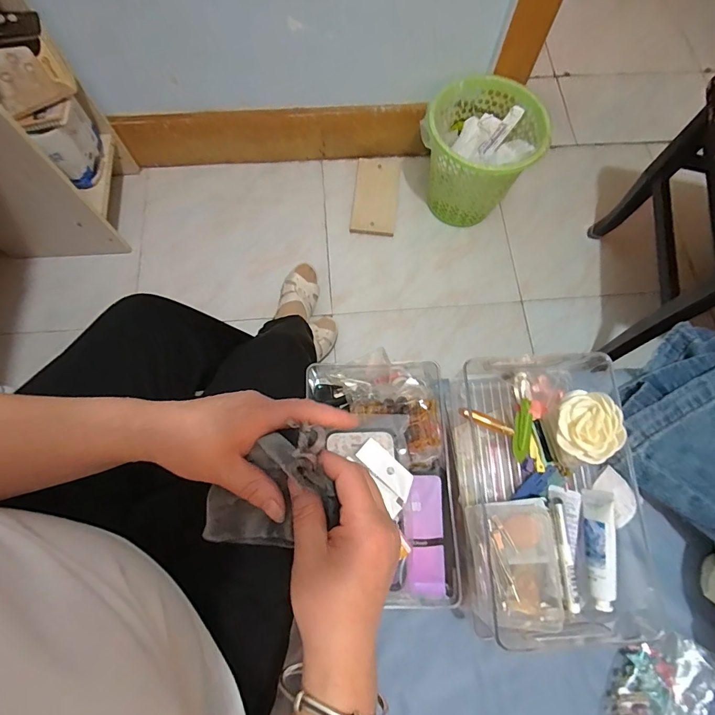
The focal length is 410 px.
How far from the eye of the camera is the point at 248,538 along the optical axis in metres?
0.306

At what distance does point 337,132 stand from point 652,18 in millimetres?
1538

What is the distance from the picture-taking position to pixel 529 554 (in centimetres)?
40.2

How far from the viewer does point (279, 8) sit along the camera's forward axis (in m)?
0.877

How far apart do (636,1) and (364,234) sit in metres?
1.620

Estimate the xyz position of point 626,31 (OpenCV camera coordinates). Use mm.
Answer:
(1110, -1346, 1674)

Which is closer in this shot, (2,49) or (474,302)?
(2,49)

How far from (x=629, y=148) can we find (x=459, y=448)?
133.2cm

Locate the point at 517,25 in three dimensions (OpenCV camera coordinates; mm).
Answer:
(366, -760, 929)

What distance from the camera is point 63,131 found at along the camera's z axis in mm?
842

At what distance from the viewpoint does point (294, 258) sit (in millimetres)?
1108

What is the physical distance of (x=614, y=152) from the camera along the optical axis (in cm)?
126.4

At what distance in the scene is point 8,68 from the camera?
745 millimetres

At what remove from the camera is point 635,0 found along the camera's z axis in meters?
1.620

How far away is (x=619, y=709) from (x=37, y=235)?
1.358 m

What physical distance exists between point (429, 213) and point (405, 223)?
0.246 feet

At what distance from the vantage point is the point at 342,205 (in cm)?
113.9

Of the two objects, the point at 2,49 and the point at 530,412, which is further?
the point at 2,49

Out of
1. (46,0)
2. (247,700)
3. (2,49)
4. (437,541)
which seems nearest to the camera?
(247,700)

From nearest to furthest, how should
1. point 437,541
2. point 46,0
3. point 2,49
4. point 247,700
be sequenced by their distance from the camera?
point 247,700
point 437,541
point 2,49
point 46,0

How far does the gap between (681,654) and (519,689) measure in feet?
0.586

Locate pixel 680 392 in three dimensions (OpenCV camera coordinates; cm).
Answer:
(40.9, 4.4, 51.3)

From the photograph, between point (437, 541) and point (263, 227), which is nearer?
point (437, 541)
